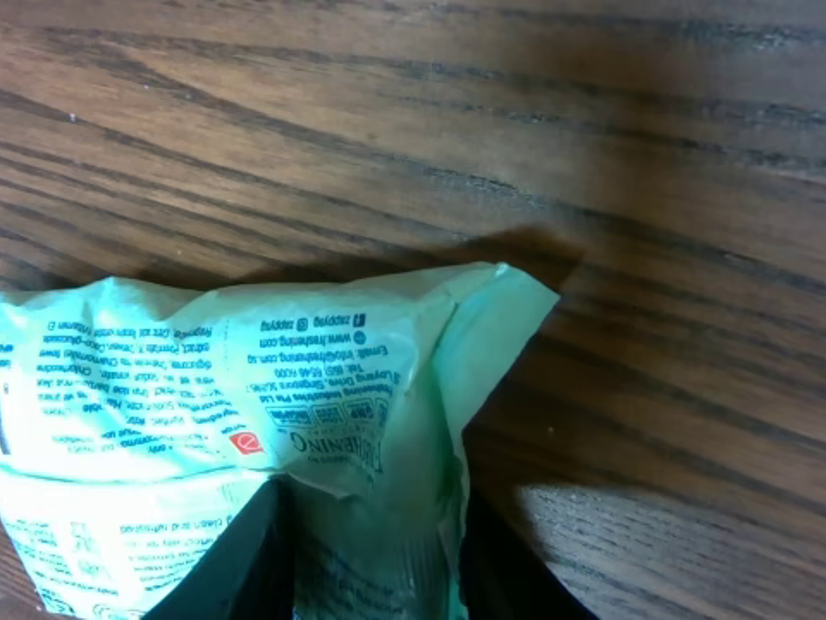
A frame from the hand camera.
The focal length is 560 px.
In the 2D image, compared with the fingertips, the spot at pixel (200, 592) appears lower.
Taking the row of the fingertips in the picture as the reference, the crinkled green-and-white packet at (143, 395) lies above it.
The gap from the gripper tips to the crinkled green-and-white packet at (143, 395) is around 4.5 cm.
